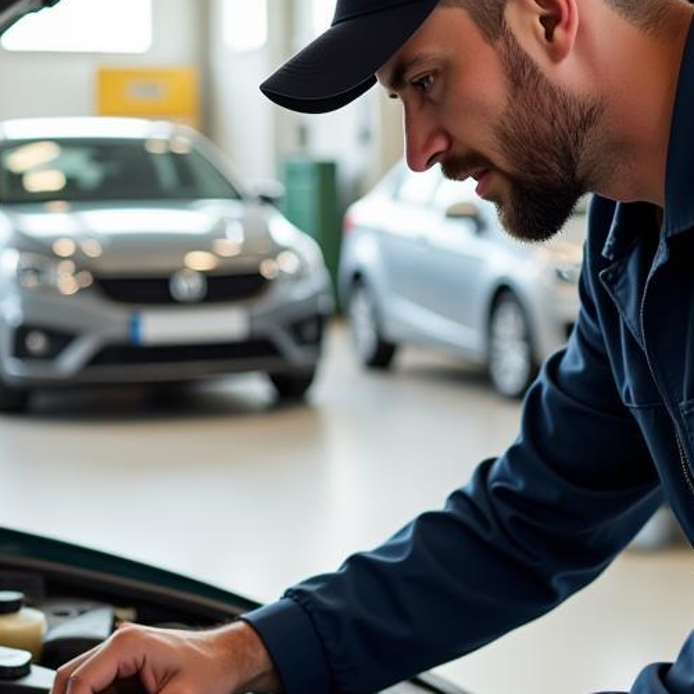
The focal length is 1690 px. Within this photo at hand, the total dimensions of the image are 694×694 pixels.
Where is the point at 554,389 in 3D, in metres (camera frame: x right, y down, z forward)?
(0.21, 0.04, 1.68)

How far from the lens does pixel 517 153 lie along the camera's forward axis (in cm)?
131

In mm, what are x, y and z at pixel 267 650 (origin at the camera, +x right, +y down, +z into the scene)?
(-74, 282, 1560)

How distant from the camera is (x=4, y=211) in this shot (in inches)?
280

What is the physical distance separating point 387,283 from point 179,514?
9.76 ft

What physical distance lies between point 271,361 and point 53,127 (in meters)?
1.65

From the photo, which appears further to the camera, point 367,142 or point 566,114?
point 367,142

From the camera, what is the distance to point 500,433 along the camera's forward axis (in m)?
6.62

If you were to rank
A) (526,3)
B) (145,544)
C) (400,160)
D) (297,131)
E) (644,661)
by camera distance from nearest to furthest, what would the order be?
(526,3) < (644,661) < (145,544) < (400,160) < (297,131)

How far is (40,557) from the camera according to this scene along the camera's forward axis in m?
2.06

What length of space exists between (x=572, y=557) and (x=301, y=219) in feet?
32.0

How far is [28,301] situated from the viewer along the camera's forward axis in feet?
21.8

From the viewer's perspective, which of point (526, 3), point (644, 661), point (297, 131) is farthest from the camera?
point (297, 131)

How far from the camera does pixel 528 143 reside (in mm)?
1312

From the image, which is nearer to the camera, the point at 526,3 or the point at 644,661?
the point at 526,3

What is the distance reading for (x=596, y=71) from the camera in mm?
1317

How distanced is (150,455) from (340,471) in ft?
2.55

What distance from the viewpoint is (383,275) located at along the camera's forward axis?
8.02 m

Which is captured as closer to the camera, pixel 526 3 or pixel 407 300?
pixel 526 3

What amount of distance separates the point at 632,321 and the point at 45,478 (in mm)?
4545

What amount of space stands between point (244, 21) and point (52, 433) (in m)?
7.67

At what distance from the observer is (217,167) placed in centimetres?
778

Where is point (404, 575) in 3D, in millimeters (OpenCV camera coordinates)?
(55, 220, 1617)
